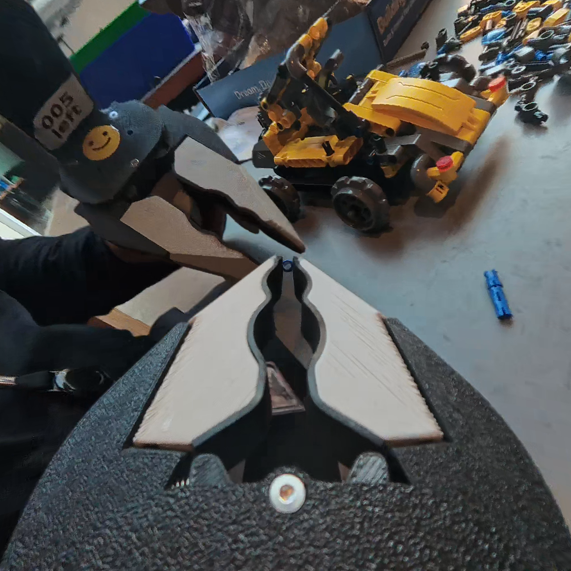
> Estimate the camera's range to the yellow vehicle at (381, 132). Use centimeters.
19.0 centimeters.
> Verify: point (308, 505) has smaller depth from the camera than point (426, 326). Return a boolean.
True
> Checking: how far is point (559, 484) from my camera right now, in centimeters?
9.7 centimeters.
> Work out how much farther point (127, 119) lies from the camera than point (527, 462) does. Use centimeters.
14.4 centimeters.
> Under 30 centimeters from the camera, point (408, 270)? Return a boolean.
True
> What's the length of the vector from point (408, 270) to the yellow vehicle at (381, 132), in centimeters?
8.6 centimeters.
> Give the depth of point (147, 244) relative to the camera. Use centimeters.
18.2 centimeters.
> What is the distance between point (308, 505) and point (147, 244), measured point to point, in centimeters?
16.7 centimeters.
